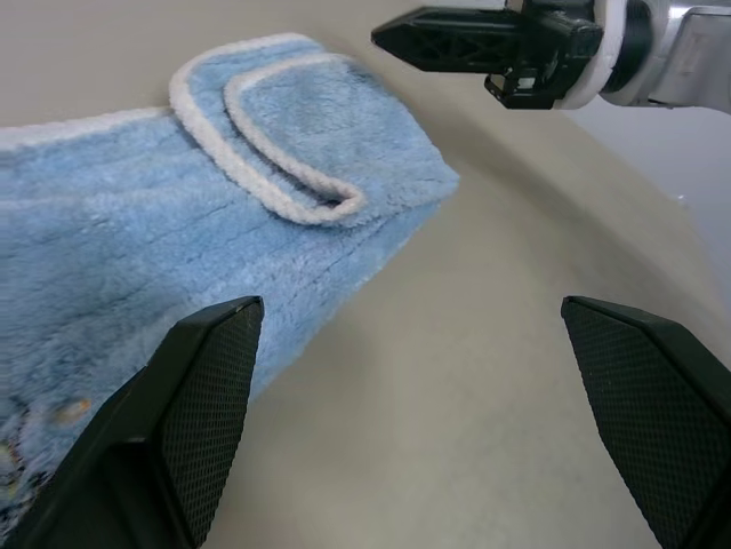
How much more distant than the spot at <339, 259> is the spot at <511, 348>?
6.0cm
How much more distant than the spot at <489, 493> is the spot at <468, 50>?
4.1cm
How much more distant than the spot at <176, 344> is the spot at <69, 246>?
5.4cm
